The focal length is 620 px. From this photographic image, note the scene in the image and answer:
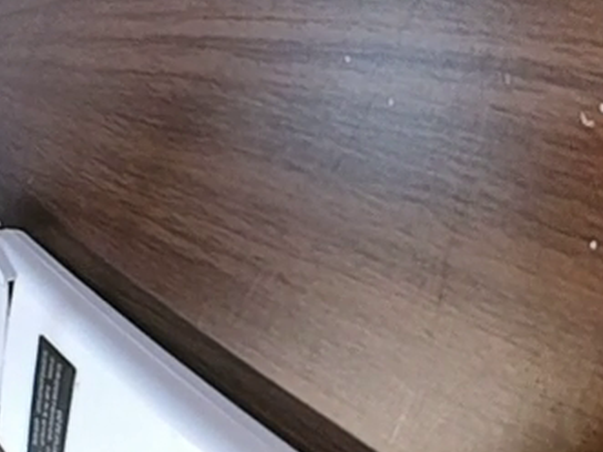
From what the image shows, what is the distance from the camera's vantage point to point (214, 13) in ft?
0.369

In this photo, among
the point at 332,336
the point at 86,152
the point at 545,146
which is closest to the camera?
the point at 545,146

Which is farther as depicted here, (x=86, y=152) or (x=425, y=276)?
(x=86, y=152)

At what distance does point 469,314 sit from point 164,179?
0.220ft

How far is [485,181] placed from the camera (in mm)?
79

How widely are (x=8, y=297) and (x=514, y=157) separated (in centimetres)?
12.6

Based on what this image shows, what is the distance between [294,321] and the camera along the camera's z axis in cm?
9.9

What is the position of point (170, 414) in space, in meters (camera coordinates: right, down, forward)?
(-0.023, 0.033, 0.105)

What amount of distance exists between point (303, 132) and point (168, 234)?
0.124ft

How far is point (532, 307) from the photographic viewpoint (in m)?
0.075

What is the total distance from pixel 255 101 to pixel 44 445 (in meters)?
0.097

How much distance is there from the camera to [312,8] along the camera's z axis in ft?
0.322

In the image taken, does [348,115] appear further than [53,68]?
No

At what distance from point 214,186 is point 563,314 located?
0.214ft

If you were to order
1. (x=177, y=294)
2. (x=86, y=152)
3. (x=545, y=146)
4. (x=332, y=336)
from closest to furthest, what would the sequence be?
1. (x=545, y=146)
2. (x=332, y=336)
3. (x=177, y=294)
4. (x=86, y=152)

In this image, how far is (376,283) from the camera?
90 mm

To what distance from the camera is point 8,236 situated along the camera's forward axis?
15.4cm

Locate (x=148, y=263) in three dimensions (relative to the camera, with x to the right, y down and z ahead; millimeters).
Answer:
(-31, 7, 124)

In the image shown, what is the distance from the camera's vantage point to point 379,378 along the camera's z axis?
8.9cm

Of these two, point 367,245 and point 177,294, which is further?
point 177,294

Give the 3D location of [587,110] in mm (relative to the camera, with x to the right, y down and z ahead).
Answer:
(36, -15, 71)

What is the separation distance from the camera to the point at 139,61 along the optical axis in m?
0.127
